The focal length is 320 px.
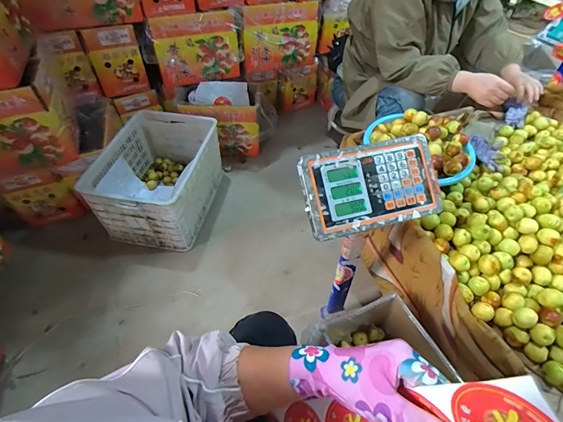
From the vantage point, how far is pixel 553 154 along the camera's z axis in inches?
35.83

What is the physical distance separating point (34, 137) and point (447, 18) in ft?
4.602

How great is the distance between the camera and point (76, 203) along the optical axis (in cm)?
131.4

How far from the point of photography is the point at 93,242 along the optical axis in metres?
1.248

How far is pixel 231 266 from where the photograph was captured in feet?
3.816

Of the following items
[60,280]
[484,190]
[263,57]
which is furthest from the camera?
[263,57]

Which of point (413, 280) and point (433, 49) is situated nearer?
point (413, 280)

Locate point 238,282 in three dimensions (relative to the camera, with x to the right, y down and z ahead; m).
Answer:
(-0.150, 0.249, 1.118)

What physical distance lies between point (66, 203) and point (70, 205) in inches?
0.78

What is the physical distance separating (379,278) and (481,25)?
37.70 inches

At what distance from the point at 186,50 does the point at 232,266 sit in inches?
35.18

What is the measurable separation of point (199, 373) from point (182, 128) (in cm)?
116.4

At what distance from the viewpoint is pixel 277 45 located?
4.661 ft

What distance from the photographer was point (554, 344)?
590 millimetres

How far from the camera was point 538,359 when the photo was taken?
0.579 m

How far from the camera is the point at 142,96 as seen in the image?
4.737ft

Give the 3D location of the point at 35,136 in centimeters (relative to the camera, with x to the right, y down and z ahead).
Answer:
(-80.9, -24.4, 105.6)

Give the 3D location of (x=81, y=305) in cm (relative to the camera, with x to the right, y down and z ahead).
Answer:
(-68.4, 32.5, 109.8)

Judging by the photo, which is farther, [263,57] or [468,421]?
[263,57]

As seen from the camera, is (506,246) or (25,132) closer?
(506,246)

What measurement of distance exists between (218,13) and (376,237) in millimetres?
1068

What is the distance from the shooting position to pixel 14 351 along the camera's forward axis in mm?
1003

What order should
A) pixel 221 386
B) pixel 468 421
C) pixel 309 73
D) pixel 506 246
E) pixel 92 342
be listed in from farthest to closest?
pixel 309 73
pixel 92 342
pixel 506 246
pixel 221 386
pixel 468 421
